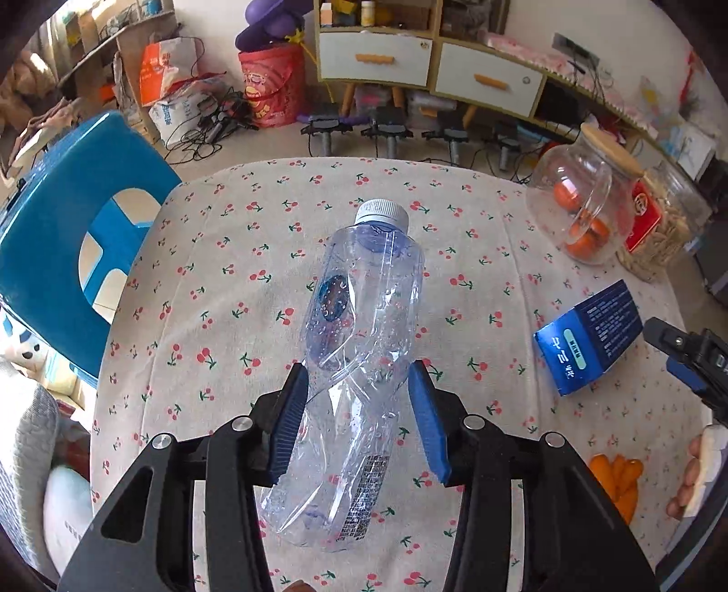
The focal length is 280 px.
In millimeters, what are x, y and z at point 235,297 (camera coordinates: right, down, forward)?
(-95, -3, 203)

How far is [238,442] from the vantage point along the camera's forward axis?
64 millimetres

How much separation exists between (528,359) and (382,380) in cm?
13.6

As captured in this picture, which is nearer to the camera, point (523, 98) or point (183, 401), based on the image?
point (183, 401)

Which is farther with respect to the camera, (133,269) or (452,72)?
(452,72)

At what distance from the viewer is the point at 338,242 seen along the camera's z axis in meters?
0.151

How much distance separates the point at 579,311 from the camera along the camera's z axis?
15.9 centimetres

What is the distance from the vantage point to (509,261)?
0.225m

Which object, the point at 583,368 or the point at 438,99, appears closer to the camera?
the point at 583,368

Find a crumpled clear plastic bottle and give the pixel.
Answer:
(360, 337)

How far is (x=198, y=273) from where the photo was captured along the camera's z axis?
0.214 metres

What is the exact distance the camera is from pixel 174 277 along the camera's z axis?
21.3cm

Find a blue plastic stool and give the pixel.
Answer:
(73, 232)

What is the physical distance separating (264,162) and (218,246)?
0.399ft

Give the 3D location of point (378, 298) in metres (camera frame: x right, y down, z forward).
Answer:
(0.010, -0.001, 0.136)

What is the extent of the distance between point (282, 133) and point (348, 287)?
40.47 inches

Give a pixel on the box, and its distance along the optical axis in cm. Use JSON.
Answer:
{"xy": [587, 346], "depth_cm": 15.0}

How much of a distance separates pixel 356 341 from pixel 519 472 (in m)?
0.088

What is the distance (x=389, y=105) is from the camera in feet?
2.747

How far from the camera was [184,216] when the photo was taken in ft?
0.833
